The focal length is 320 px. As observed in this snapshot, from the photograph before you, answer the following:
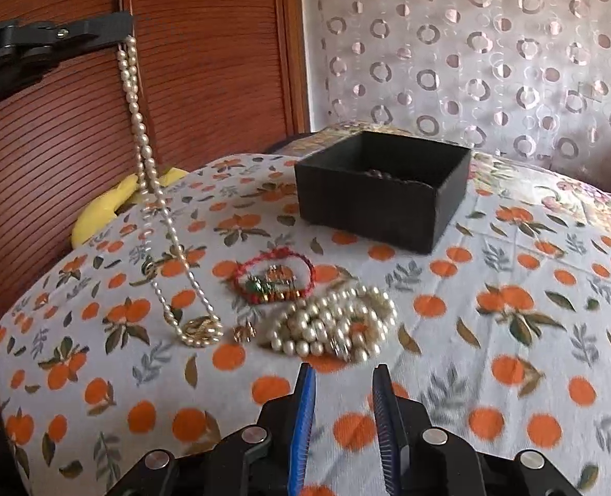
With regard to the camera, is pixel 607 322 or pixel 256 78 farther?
pixel 256 78

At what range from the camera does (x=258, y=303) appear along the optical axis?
21.6 cm

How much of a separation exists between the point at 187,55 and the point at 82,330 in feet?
3.208

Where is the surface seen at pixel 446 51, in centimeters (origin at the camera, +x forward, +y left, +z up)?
(158.7, -81.0, 127.3)

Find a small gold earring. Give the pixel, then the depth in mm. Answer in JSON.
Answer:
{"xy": [244, 333], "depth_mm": 195}

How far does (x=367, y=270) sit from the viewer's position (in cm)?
23.1

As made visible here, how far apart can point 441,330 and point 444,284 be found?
44mm

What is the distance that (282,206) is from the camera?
33.5cm

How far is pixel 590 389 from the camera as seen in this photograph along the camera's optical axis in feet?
0.382

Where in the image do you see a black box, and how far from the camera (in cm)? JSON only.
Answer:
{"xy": [381, 188], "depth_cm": 23.1}

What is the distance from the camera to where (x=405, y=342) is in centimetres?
17.3

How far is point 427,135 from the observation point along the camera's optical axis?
78.09 inches

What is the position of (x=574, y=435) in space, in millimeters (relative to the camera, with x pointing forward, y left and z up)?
(99, -138, -92)

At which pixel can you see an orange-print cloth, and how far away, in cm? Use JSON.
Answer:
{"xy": [528, 361], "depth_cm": 14.5}

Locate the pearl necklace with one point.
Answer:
(151, 190)

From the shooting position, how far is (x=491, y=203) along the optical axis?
300 mm

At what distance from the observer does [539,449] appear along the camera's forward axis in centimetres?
10.1

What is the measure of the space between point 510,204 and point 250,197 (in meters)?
0.292

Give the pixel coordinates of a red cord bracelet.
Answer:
(274, 278)

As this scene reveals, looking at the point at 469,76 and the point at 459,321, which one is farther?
the point at 469,76

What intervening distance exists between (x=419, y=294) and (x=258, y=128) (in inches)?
48.00

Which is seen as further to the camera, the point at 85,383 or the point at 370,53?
the point at 370,53
